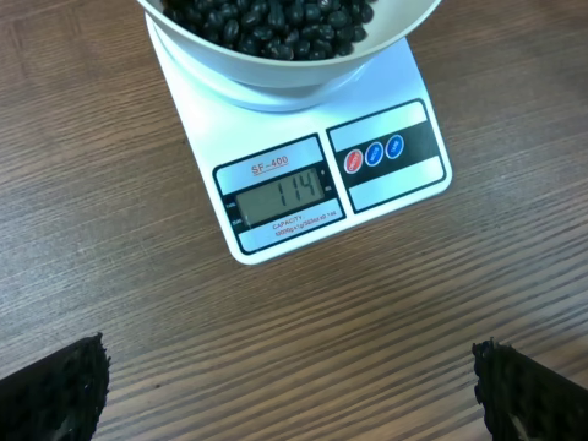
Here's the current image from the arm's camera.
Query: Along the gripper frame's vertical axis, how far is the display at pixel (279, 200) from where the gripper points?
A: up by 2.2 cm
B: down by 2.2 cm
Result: B
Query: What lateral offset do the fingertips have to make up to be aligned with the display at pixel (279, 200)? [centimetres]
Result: Left by 1.2 cm
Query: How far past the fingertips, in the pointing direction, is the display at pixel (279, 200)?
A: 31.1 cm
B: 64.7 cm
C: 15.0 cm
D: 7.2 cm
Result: C
